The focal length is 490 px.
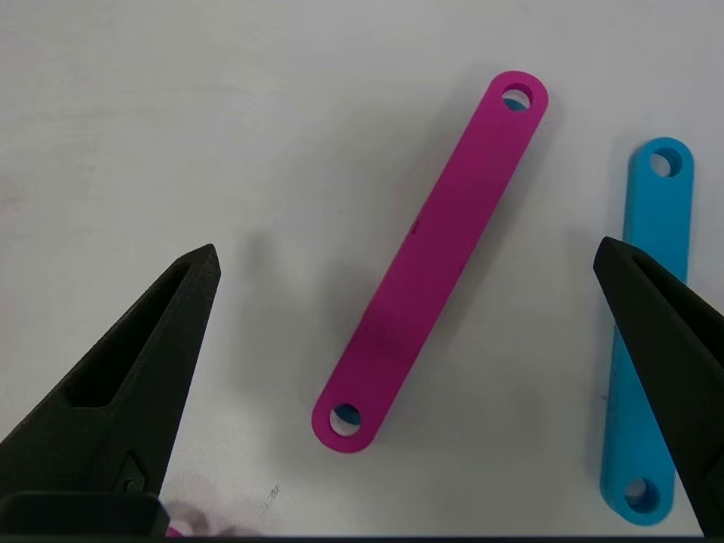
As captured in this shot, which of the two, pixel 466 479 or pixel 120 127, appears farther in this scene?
pixel 120 127

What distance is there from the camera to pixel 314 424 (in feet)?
0.460

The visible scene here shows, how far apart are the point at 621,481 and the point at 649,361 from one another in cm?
5.7

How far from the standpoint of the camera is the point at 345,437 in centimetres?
13.9

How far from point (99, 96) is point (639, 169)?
18.2cm

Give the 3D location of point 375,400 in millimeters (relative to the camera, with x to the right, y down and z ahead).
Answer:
(4, 37, 140)

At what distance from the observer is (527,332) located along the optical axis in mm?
153

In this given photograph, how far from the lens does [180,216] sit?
0.164m

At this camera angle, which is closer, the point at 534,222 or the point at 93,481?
the point at 93,481

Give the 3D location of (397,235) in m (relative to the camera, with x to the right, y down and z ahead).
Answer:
(0.012, -0.012, 0.160)

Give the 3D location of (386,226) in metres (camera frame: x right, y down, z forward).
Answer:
(0.008, -0.015, 0.160)

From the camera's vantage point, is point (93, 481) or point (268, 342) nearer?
point (93, 481)

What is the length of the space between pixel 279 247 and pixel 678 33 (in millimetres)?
155

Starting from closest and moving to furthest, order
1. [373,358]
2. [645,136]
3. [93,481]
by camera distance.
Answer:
[93,481] < [373,358] < [645,136]

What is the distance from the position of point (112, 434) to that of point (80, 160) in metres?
0.127

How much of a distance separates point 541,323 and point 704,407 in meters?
0.071

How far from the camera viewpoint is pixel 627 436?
5.45 inches

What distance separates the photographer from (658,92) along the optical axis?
0.537 ft

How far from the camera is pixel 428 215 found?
148 mm

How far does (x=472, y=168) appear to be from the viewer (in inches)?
5.92

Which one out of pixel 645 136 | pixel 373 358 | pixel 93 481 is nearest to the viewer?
pixel 93 481

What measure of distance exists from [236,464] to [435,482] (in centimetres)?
6.1

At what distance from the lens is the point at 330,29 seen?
0.566ft
